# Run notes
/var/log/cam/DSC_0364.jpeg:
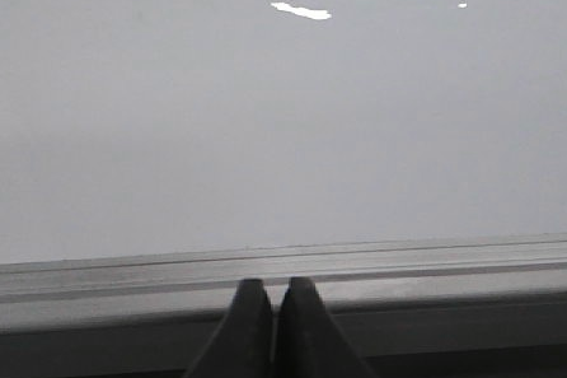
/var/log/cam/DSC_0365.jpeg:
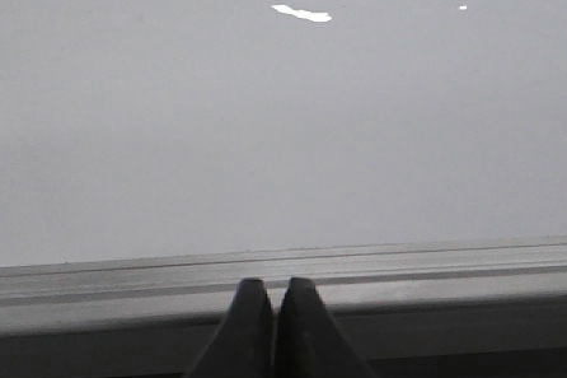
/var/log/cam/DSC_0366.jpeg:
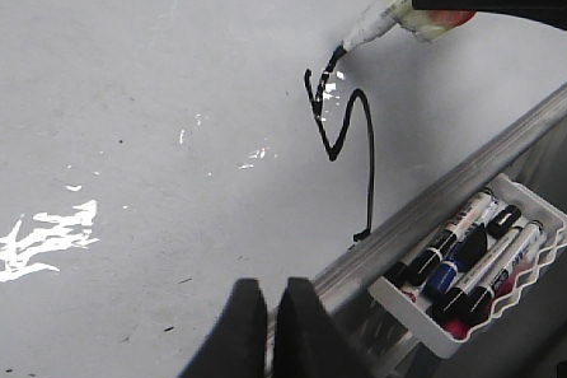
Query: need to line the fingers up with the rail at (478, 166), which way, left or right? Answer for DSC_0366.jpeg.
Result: Right, I think.
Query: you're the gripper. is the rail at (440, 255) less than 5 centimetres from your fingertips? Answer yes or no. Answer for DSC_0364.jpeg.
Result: no
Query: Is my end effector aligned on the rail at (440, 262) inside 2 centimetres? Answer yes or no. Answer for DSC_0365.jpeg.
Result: no
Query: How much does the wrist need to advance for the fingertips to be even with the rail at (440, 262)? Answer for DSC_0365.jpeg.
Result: Around 6.7 centimetres to go.
